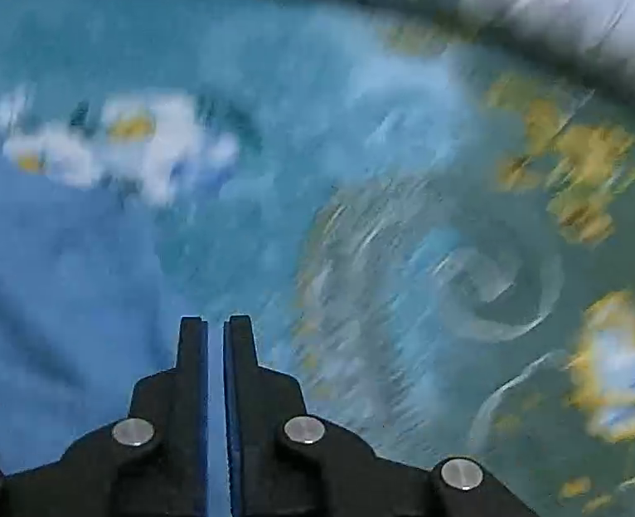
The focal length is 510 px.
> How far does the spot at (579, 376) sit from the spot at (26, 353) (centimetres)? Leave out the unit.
28.7
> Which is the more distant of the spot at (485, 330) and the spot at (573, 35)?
spot at (573, 35)
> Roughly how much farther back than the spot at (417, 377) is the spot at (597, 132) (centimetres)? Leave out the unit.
8.7
